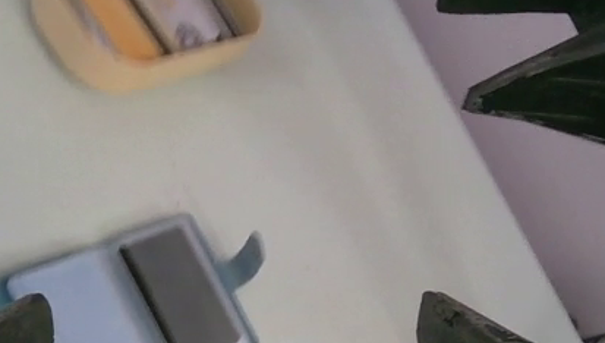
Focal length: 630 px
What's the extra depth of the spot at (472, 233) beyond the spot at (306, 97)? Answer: 92 millimeters.
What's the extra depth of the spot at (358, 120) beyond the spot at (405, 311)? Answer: 96 millimeters.
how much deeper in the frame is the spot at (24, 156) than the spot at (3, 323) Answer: 258 millimeters.
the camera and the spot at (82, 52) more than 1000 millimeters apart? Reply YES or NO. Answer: NO.
